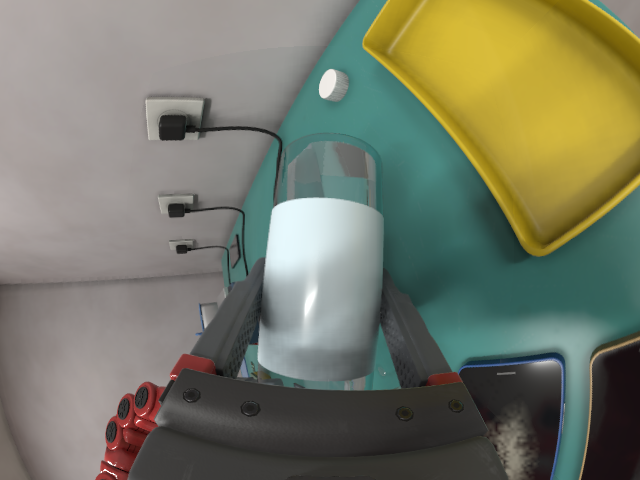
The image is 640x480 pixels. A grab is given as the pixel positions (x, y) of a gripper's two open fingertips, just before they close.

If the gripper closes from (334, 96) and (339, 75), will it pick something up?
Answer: No

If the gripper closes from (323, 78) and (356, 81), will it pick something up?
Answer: Yes

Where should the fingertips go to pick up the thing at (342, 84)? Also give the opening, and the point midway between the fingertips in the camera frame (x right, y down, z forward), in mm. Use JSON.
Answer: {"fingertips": [[329, 110], [344, 62]], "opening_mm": 56, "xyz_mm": [18, -160, 223]}

